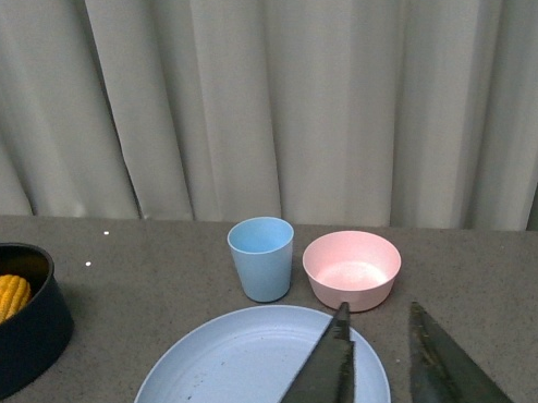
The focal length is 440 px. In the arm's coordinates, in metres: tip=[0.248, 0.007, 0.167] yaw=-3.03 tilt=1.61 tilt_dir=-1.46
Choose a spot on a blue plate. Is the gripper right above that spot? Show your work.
Blue plate: pixel (203, 397)
Spot straight below the gripper: below the picture
Error right in the picture: about -0.138 m
Error up in the picture: about 0.200 m
Picture right, in the arm's axes = (cos(yaw), sin(yaw)) = (cos(-3.03), sin(-3.03)) = (-0.994, -0.111)
Picture up, in the arm's axes = (-sin(yaw), cos(yaw)) = (0.111, -0.994)
Move = error right * picture right + error up * picture up = -0.138 * (-0.994, -0.111) + 0.200 * (0.111, -0.994) = (0.159, -0.183) m
Target = tip + move = (0.248, 0.007) + (0.159, -0.183) = (0.407, -0.176) m
Distance to move = sqrt(0.159^2 + (-0.183)^2) = 0.242 m
Lined up (within 0.02 m)? 0.242 >= 0.02, so no
